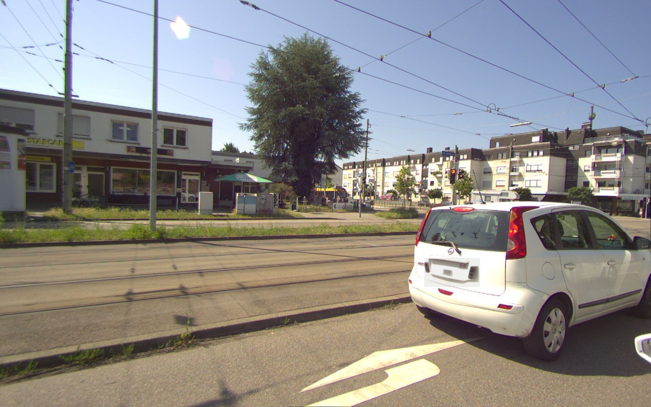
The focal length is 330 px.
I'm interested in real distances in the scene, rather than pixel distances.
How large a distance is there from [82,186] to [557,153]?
241 ft

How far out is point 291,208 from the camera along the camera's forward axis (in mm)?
24367

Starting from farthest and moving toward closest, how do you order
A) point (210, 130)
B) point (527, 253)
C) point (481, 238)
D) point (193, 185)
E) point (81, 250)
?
point (193, 185) → point (210, 130) → point (81, 250) → point (481, 238) → point (527, 253)

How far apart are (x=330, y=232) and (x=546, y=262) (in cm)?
934

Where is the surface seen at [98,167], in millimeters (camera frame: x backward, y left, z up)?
(-25495, 17518, 2801)

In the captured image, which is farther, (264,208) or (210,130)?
(210,130)

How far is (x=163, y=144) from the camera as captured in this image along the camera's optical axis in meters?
25.0

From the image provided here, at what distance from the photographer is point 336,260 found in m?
7.52

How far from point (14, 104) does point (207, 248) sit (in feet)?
70.7

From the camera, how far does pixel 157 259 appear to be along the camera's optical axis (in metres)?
6.97

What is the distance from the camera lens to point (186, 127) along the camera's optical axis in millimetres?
25800

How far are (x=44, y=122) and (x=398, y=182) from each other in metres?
64.6

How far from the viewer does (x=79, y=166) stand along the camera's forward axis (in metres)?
24.8

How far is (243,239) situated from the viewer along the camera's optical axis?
1037 cm

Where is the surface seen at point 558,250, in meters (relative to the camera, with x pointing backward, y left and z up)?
(-3.48, -2.41, -0.44)

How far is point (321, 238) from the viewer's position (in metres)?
11.4

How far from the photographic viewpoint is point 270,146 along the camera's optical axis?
36605 millimetres

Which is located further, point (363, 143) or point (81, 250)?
point (363, 143)

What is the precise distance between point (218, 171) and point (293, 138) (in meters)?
10.4

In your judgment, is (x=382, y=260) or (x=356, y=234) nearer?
(x=382, y=260)

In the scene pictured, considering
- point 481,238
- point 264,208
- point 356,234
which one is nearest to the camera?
point 481,238

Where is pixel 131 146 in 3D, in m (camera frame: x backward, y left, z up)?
(-23.88, 14.07, 4.11)

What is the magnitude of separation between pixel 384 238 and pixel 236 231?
505cm
